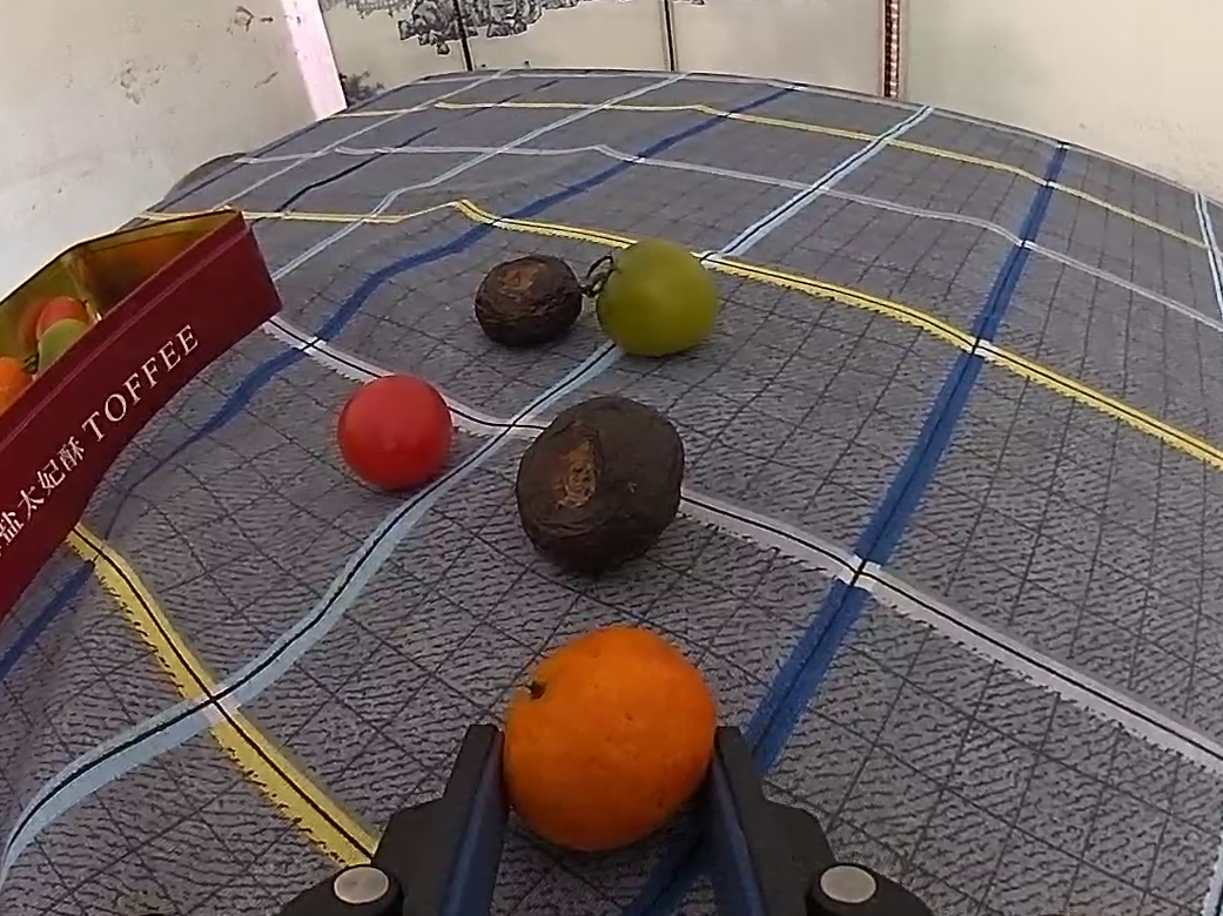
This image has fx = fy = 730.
With only leftward moves allowed in the camera's view, which of the red tomato seen at [395, 431] or the green tomato seen at [657, 298] should be moved to close the gap between them? The green tomato
After mirroring the image top-to-bottom, is the red tomato seen at [395, 431] on the right or left side? Left
